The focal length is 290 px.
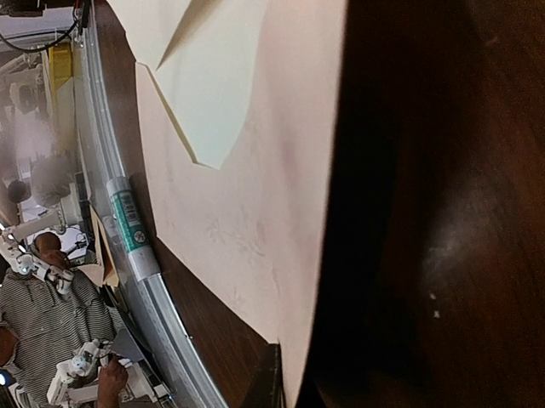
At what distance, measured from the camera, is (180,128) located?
11.4 cm

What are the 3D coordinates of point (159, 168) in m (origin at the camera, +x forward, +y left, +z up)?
(0.145, 0.062, 0.018)

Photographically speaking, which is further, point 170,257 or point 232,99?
point 170,257

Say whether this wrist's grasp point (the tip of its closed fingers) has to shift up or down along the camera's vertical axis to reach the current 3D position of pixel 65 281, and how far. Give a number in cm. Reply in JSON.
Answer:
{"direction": "down", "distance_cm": 20.7}

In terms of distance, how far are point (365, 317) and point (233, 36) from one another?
0.083 metres

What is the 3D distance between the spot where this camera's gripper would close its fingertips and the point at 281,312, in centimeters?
2.4

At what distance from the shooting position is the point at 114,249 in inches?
15.92

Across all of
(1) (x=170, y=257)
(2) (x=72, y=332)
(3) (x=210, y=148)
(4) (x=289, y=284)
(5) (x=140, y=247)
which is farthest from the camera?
(2) (x=72, y=332)

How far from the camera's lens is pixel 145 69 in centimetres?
13.3

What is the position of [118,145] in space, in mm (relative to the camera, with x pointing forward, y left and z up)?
(220, 135, 49)

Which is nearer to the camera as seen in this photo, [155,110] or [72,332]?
[155,110]

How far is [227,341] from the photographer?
137 mm

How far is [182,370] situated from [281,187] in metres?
0.276

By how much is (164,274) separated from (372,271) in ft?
0.572

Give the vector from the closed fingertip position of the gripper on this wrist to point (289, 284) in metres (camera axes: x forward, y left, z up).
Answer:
(-0.020, -0.002, 0.033)

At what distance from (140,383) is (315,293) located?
3.244ft

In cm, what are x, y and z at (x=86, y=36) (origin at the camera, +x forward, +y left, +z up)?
(30.7, 27.6, 24.2)

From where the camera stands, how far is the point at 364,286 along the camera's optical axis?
0.205ft

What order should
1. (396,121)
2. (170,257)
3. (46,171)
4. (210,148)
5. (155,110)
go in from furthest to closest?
(46,171), (170,257), (155,110), (210,148), (396,121)

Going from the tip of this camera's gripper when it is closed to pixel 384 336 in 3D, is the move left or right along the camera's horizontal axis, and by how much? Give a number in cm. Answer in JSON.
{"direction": "right", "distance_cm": 2.4}

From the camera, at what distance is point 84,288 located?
30.43 inches

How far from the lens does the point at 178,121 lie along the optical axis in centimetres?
11.4

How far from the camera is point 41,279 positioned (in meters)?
0.734

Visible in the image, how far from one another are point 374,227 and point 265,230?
0.035m

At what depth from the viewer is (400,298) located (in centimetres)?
5.6

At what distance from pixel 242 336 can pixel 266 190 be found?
8.0 centimetres

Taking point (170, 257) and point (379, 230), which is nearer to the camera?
point (379, 230)
